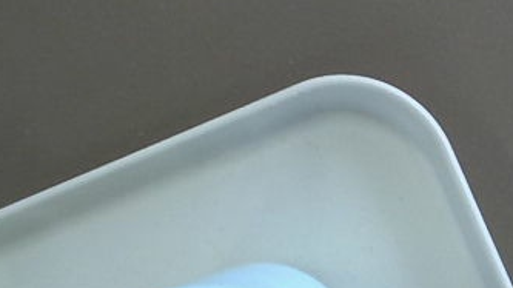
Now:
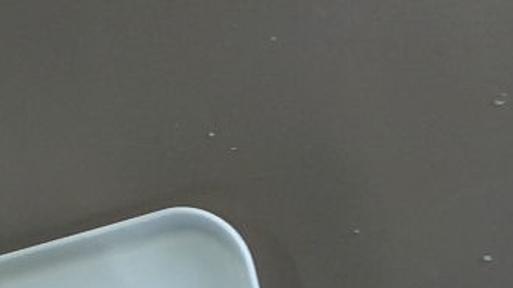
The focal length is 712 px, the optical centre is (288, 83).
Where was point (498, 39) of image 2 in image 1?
out of view
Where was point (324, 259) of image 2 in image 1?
out of view
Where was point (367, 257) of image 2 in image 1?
out of view
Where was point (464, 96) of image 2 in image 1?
out of view
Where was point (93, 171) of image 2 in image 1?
[174, 50]
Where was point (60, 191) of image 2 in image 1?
[129, 86]
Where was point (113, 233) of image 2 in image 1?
[221, 133]
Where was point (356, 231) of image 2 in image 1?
out of view
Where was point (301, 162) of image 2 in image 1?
out of view
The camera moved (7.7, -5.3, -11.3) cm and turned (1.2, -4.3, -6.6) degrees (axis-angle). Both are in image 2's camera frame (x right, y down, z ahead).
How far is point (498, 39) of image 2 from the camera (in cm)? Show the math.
Match in image 1: out of view, so can't triangulate
Depth: about 32.5 cm
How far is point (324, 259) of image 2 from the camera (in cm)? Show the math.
Match in image 1: out of view, so can't triangulate
Depth: about 32.6 cm
